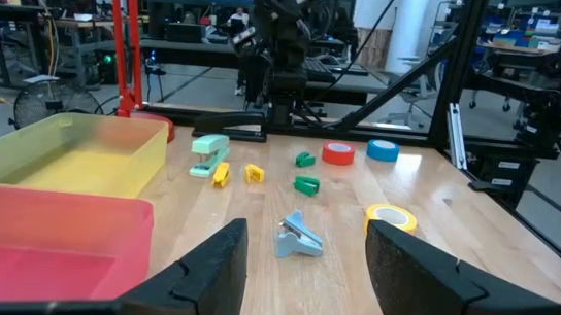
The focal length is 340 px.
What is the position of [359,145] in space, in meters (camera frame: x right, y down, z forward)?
(0.173, -0.026, 0.742)

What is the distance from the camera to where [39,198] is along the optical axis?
0.320 meters

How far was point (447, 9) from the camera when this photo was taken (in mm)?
4548

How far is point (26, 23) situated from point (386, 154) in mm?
4549

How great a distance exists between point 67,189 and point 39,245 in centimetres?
13.3

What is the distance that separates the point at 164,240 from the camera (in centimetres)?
37.5

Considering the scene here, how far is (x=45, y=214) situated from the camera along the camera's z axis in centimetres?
32.6

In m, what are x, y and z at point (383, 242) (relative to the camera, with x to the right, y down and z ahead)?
(0.028, 0.023, 0.091)

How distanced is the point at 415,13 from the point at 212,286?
5278 millimetres

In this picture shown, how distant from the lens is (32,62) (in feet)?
12.885

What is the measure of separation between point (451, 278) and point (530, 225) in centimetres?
52.7

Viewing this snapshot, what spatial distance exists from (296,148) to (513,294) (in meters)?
0.627

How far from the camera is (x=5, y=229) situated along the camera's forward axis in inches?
13.04

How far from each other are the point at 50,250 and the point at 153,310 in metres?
0.380

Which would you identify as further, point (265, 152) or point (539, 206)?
point (539, 206)

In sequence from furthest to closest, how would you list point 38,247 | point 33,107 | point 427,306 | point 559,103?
point 33,107, point 559,103, point 38,247, point 427,306

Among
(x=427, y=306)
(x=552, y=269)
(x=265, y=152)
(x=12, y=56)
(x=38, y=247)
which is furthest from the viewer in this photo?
(x=12, y=56)

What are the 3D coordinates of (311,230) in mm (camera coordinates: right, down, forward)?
(40, 92, 422)

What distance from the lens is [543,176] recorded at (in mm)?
2847

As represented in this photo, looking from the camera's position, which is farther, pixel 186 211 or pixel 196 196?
pixel 196 196

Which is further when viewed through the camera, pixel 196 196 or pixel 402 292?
pixel 196 196

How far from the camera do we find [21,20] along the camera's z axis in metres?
3.660

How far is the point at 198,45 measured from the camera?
3.552ft
